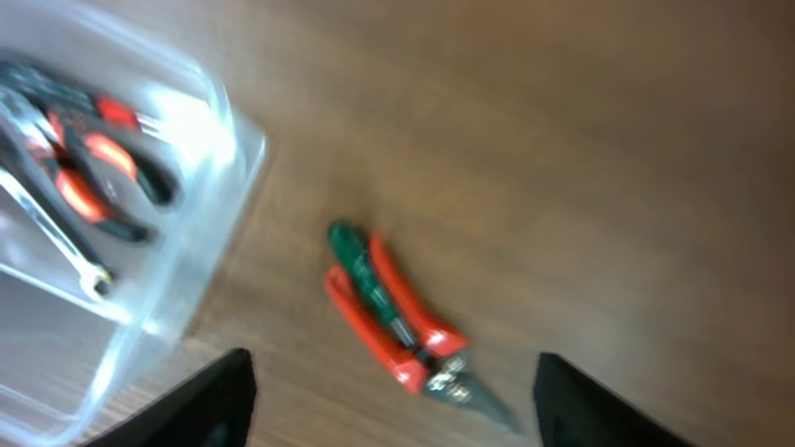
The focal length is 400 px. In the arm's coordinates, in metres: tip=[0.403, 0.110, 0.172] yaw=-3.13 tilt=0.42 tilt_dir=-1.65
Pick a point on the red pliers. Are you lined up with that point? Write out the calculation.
Red pliers: pixel (426, 365)
Spot straight below the gripper: (385, 272)
Error right in the image ~ 0.027 m
Error up in the image ~ -0.063 m
Image right, in the arm's axes = (cos(yaw), sin(yaw)) = (cos(-3.13), sin(-3.13)) = (-1.000, -0.012)
Image up, in the arm's axes = (-sin(yaw), cos(yaw)) = (0.012, -1.000)
Move = error right * image right + error up * image up = 0.027 * (-1.000, -0.012) + (-0.063) * (0.012, -1.000) = (-0.028, 0.063) m
New position = tip + move = (0.403, 0.110) + (-0.028, 0.063) = (0.375, 0.173) m
Distance to move = sqrt((-0.028)**2 + 0.063**2) = 0.069 m
Lined up (within 0.02 m)? 0.069 >= 0.02, so no
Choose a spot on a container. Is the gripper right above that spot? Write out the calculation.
Container: pixel (81, 343)
Spot straight below the gripper: (385, 272)
Error right in the image ~ -0.210 m
Error up in the image ~ -0.051 m
Image right, in the arm's axes = (cos(yaw), sin(yaw)) = (cos(-3.13), sin(-3.13)) = (-1.000, -0.012)
Image up, in the arm's axes = (-sin(yaw), cos(yaw)) = (0.012, -1.000)
Move = error right * image right + error up * image up = -0.210 * (-1.000, -0.012) + (-0.051) * (0.012, -1.000) = (0.209, 0.054) m
New position = tip + move = (0.403, 0.110) + (0.209, 0.054) = (0.612, 0.164) m
Distance to move = sqrt(0.209**2 + 0.054**2) = 0.216 m
Lined up (within 0.02 m)? 0.216 >= 0.02, so no
